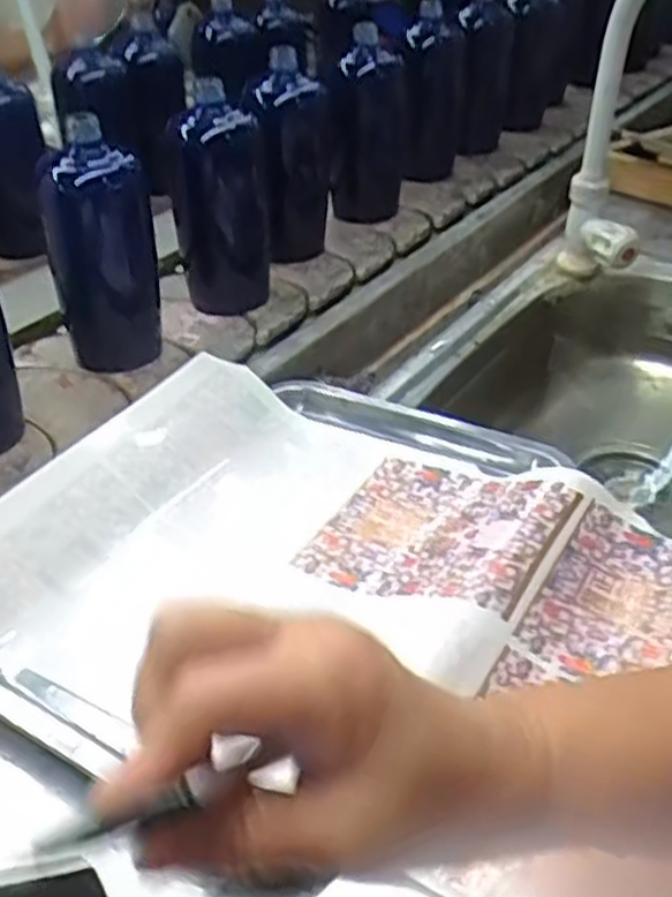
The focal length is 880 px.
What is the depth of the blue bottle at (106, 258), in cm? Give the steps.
Endpoints: (80, 113), (121, 372)
Actual size ≈ 21.0 cm
Size in the image = √((121 - 80)² + (372 - 113)²) = 262 px
Depth = focal length × actual size / size in the image = 880 × 21.0 / 262 = 70.5 cm
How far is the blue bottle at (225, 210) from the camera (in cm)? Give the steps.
Endpoints: (207, 76), (230, 315)
Actual size ≈ 21.8 cm
Size in the image = √((230 - 207)² + (315 - 76)²) = 240 px
Depth = focal length × actual size / size in the image = 880 × 21.8 / 240 = 79.9 cm
